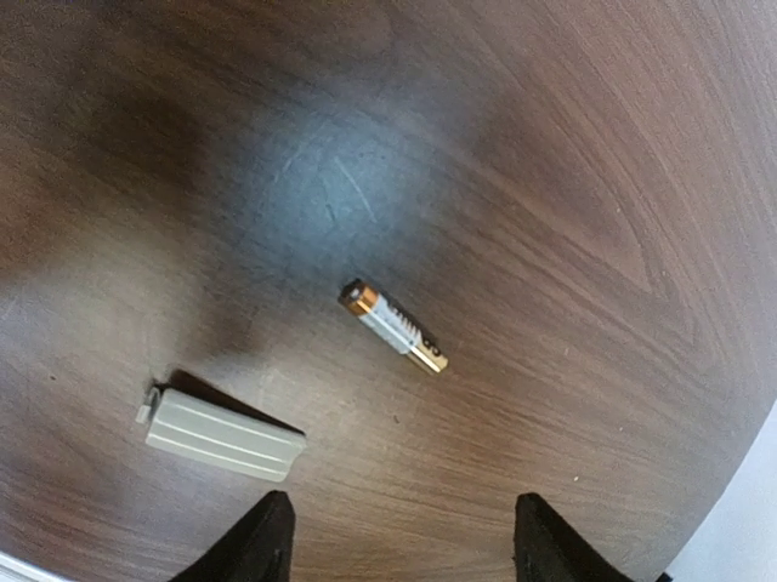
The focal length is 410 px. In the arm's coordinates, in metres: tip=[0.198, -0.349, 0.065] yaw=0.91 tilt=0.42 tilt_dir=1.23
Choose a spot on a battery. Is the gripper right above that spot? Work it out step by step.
Battery: pixel (362, 300)
Where the gripper would land: (340, 404)
Offset right in the image ≈ 0.007 m
Offset up in the image ≈ 0.042 m
Image right, in the arm's axes = (cos(yaw), sin(yaw)) = (cos(0.91), sin(0.91)) = (0.614, 0.790)
Image up, in the arm's axes = (-sin(yaw), cos(yaw)) = (-0.790, 0.614)
Move = offset right · image right + offset up · image up = 0.007 · (0.614, 0.790) + 0.042 · (-0.790, 0.614) = (-0.029, 0.031) m
Goal = tip + move = (0.198, -0.349) + (-0.029, 0.031) = (0.169, -0.318) m
Distance to move = √((-0.029)² + 0.031²) = 0.042 m
Lined up (within 0.02 m)? 0.042 ≥ 0.02, so no
